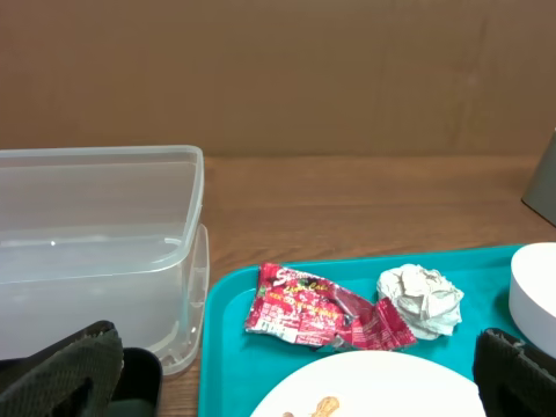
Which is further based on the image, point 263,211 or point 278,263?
point 263,211

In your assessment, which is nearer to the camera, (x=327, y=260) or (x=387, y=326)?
(x=387, y=326)

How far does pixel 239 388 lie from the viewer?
26.4 centimetres

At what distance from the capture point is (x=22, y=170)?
1.205ft

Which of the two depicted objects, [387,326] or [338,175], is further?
[338,175]

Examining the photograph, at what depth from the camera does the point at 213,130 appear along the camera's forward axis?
60.5cm

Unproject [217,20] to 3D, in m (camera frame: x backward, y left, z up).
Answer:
(-0.528, 0.084, 0.262)

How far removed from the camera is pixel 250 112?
1.947 feet

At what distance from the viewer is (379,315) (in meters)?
0.285

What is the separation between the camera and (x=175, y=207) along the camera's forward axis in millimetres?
398

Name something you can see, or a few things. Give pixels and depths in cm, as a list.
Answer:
- wrapper (321, 312): 30.2 cm

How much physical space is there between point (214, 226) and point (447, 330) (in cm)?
27.1

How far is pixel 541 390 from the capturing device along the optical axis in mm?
68

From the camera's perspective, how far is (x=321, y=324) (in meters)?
0.295

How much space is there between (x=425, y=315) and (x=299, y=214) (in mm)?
221

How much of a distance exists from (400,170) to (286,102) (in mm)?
206

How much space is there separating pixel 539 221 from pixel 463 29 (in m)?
0.297

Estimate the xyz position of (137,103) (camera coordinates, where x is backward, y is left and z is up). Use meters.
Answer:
(-0.583, 0.213, 0.159)
